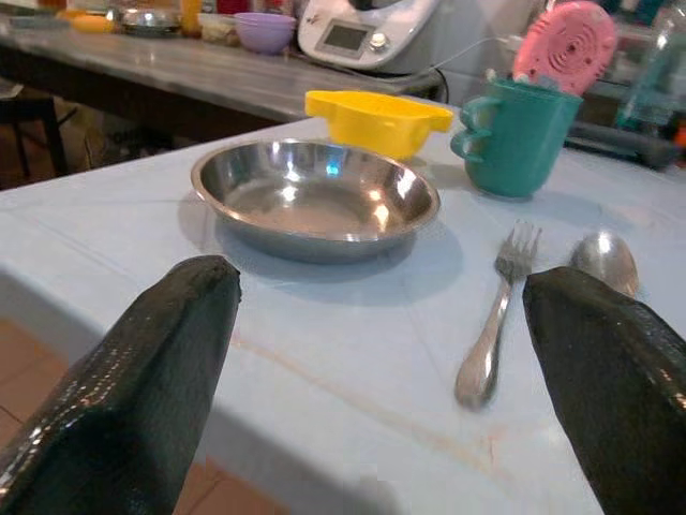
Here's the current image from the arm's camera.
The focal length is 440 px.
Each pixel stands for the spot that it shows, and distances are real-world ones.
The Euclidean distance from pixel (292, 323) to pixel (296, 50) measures 39 in.
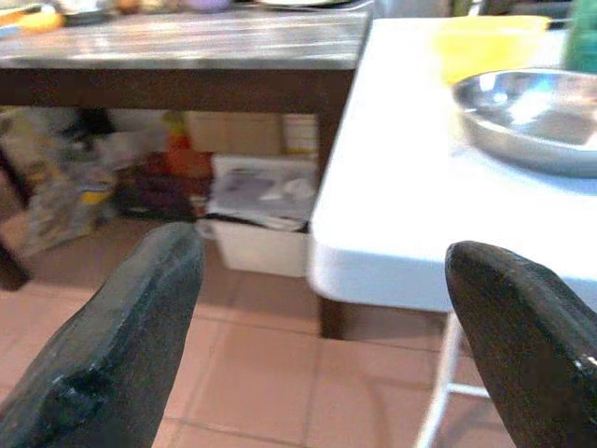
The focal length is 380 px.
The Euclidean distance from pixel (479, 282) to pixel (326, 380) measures 35 in.
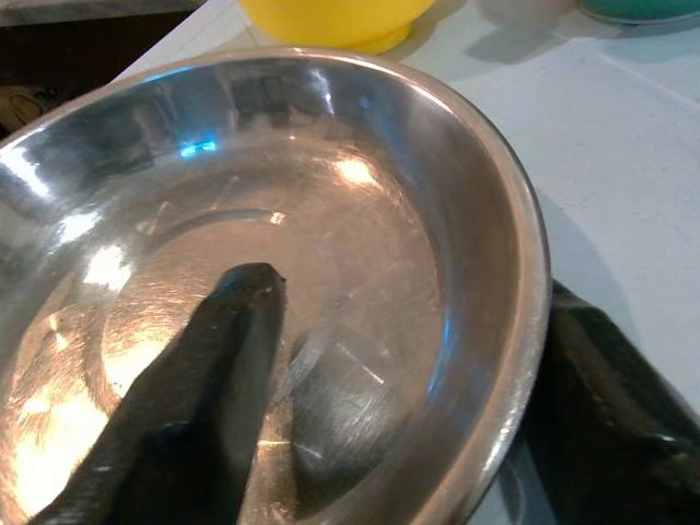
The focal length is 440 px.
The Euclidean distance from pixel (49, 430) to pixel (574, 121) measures 7 in.
